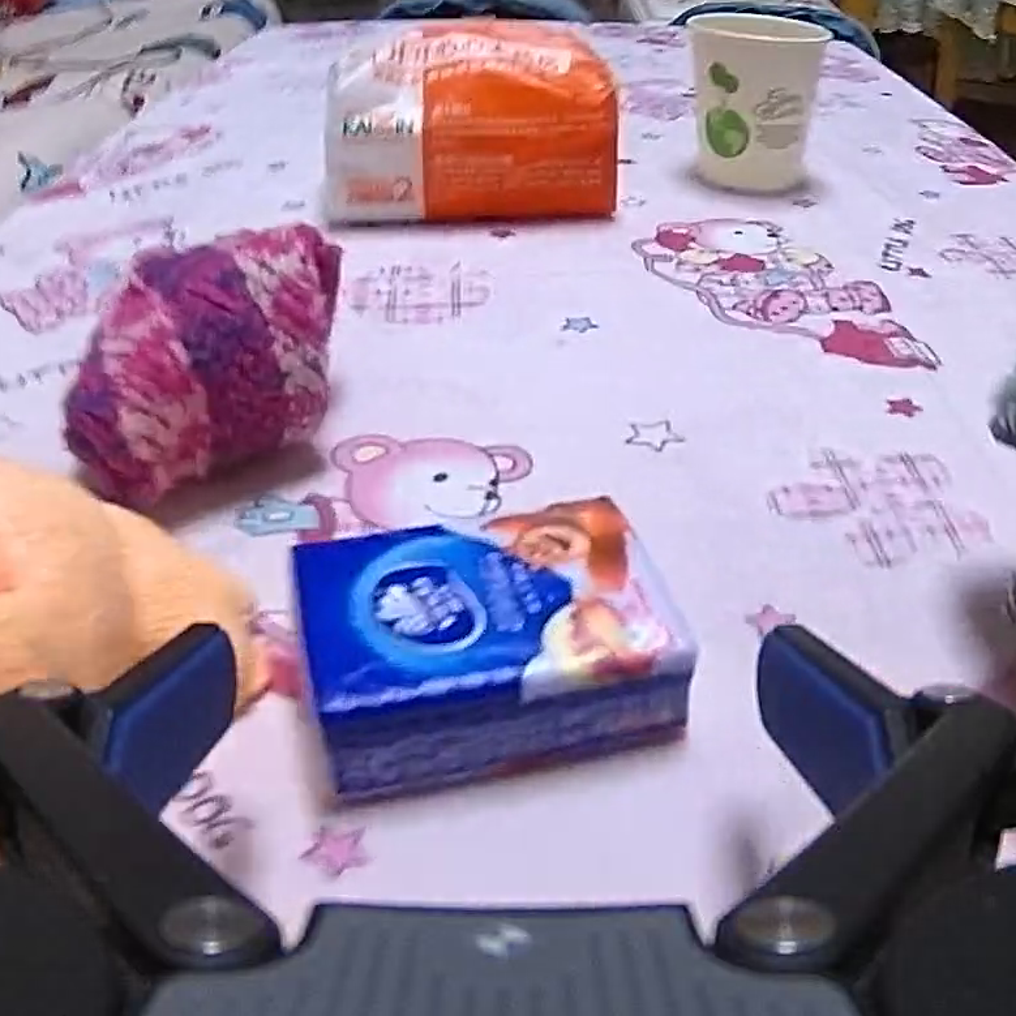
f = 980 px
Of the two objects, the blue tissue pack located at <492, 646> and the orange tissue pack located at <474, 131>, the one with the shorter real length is the blue tissue pack.
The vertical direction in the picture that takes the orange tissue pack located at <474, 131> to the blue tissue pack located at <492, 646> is down.
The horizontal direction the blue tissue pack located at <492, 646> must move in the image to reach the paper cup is right.
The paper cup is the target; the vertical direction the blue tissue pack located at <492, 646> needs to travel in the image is up.
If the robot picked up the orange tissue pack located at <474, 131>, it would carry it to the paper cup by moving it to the right in the frame.
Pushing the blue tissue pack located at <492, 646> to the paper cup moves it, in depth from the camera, farther
